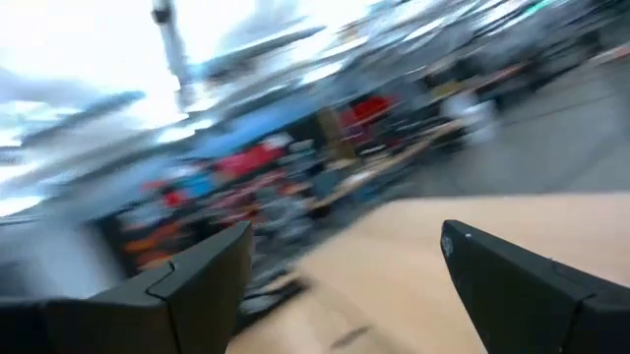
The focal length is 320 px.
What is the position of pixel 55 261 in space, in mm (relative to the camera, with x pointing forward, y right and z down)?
(3437, -2843, 895)

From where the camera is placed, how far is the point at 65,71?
111.79 inches

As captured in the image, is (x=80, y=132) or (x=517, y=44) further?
(x=517, y=44)

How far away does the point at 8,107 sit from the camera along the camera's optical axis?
9.643ft

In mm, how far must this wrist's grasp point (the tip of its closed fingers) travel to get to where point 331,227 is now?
4057

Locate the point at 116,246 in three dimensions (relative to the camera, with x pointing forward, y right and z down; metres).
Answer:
(3.481, -2.200, 0.742)

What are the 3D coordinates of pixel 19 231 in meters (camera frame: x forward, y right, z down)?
(3.404, -3.206, 0.567)

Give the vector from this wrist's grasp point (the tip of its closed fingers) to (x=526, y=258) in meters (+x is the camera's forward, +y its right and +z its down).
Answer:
(-0.034, 0.039, 0.000)

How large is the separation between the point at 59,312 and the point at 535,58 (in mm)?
5263

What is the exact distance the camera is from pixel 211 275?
7.4 cm

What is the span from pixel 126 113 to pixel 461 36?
13.744 ft

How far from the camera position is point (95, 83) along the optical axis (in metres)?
3.06

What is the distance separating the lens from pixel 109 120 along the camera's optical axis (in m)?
3.42

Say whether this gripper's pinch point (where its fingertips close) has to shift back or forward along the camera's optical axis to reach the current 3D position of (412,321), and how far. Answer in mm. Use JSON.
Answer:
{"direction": "forward", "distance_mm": 95}

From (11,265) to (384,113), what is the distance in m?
4.60

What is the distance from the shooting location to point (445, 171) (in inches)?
120.61

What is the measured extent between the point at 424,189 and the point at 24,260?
4.58m

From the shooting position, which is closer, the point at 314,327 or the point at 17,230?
the point at 314,327

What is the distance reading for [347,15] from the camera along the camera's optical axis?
11.964 feet

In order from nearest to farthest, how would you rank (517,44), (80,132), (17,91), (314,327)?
(314,327) → (17,91) → (80,132) → (517,44)

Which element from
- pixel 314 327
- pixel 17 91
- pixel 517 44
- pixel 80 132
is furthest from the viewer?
pixel 517 44

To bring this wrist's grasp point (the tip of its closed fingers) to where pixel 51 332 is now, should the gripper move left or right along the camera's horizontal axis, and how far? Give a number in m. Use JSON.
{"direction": "left", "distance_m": 0.041}

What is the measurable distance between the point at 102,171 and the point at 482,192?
3.99m

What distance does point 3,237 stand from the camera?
3393mm

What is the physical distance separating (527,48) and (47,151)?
581.3cm

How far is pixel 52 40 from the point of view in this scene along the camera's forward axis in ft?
8.48

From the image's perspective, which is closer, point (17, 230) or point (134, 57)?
point (134, 57)
